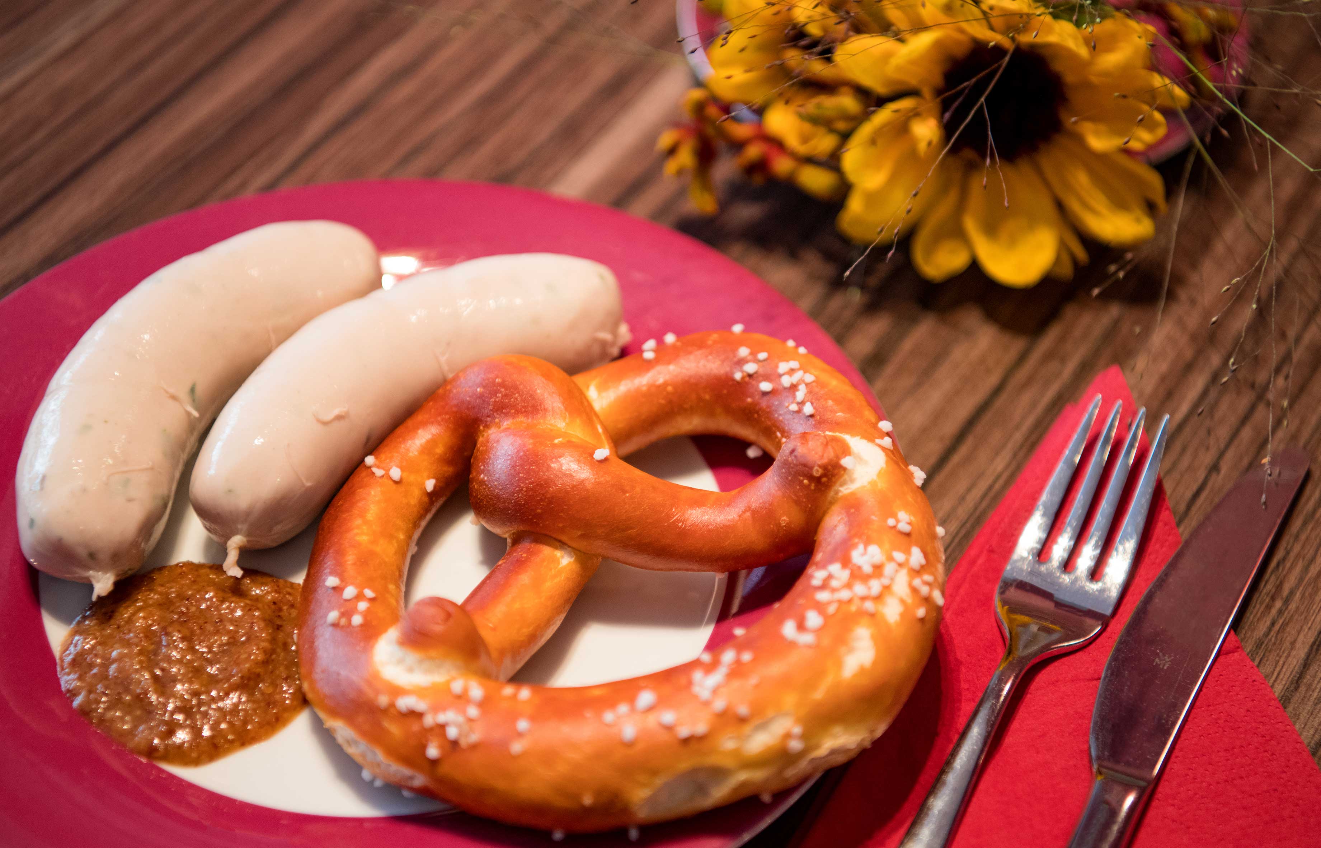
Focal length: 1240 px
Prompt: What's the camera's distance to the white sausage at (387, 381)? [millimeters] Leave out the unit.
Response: 308

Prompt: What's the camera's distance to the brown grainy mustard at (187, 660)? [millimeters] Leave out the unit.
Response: 284

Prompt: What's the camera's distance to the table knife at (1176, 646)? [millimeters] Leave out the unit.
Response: 292

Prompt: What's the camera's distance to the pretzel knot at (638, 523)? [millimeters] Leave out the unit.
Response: 287

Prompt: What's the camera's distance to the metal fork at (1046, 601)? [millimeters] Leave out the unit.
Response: 304

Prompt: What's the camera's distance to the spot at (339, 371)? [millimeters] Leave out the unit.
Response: 302

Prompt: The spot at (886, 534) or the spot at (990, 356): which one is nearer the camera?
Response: spot at (886, 534)

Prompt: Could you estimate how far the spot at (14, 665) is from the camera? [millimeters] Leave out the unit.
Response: 282

